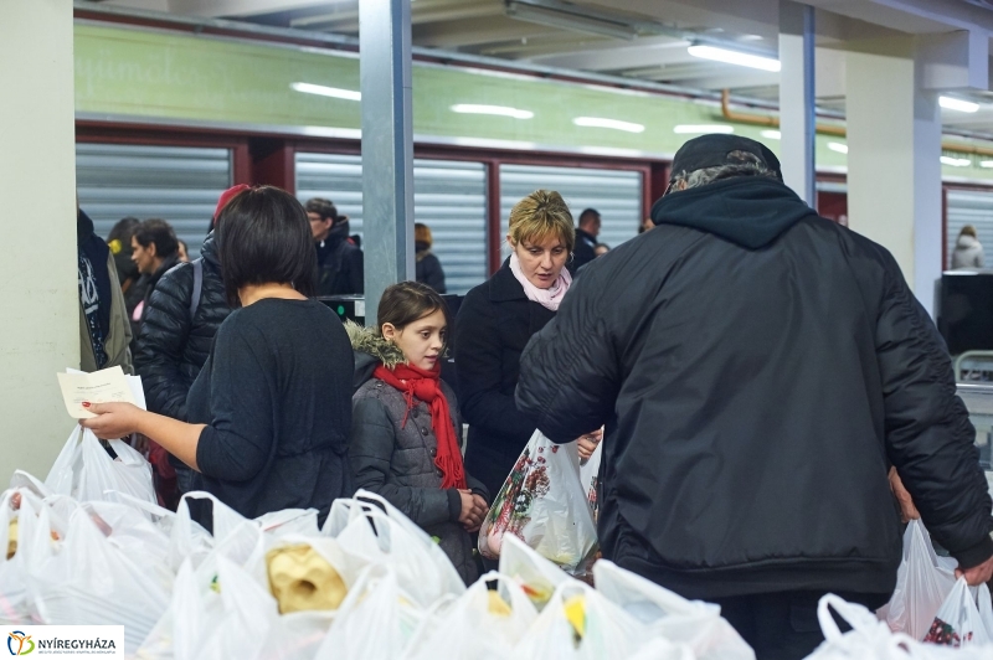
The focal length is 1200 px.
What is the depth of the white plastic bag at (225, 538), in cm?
219.9
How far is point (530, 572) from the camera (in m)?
1.825
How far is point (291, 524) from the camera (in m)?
2.237
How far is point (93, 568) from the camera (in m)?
2.141
